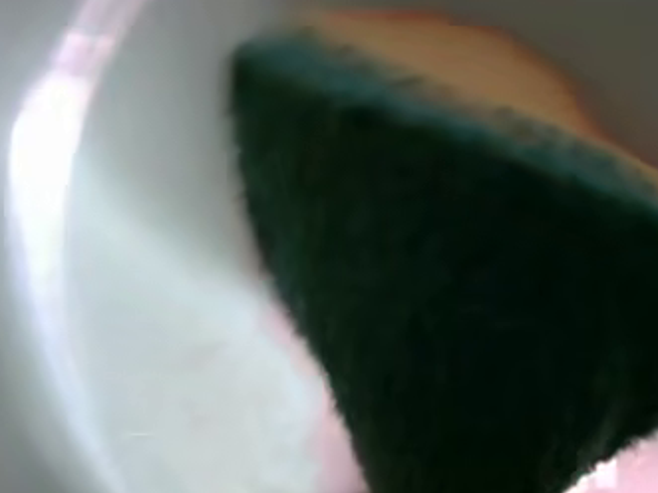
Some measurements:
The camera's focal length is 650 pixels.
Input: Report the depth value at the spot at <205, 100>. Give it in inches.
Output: 4 in.
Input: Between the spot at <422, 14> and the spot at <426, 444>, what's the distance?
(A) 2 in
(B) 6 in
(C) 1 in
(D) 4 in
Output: A
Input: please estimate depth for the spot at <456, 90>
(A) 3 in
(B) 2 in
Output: A
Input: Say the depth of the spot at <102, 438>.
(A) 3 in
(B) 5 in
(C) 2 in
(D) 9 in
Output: B
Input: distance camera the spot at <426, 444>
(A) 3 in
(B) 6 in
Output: A
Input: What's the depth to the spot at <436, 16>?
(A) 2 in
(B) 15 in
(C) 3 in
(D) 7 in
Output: C
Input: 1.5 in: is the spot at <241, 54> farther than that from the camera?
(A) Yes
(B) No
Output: A
